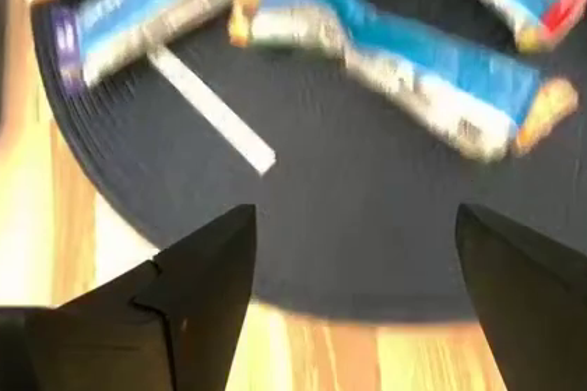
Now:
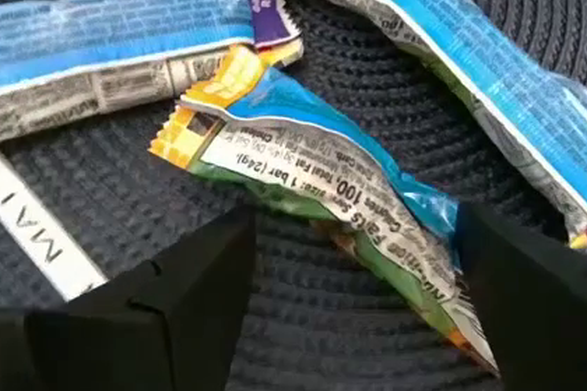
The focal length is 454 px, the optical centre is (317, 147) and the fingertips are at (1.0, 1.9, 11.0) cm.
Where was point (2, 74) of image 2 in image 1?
[155, 3]
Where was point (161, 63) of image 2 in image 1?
out of view
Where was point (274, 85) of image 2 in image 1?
out of view
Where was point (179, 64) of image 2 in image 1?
out of view
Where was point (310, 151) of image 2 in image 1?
[307, 15]
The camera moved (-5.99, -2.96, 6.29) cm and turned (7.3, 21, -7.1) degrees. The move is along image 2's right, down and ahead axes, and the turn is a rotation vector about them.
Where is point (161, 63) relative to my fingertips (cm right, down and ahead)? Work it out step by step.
Match in image 1: out of view, so can't triangulate
Depth by eye ≈ 11.8 cm
Right of the camera = (x - centre x) × depth / focal length = (161 - 317) × 11.8 / 454 = -4.1 cm
Down from the camera = (y - centre y) × depth / focal length = (63 - 147) × 11.8 / 454 = -2.2 cm
From the fingertips = (right, down, depth) - fingertips = (-4.1, -2.2, 11.8) - (1.0, 1.9, 11.0) = (-5.1, -4.1, 0.8) cm
If I closed now, would that point be between the fingertips? no
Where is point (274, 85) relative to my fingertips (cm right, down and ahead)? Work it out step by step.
Match in image 1: out of view, so can't triangulate
Depth by eye ≈ 11.4 cm
Right of the camera = (x - centre x) × depth / focal length = (274 - 317) × 11.4 / 454 = -1.1 cm
Down from the camera = (y - centre y) × depth / focal length = (85 - 147) × 11.4 / 454 = -1.6 cm
From the fingertips = (right, down, depth) - fingertips = (-1.1, -1.6, 11.4) - (1.0, 1.9, 11.0) = (-2.1, -3.5, 0.4) cm
If I closed now, would that point be between the fingertips? no
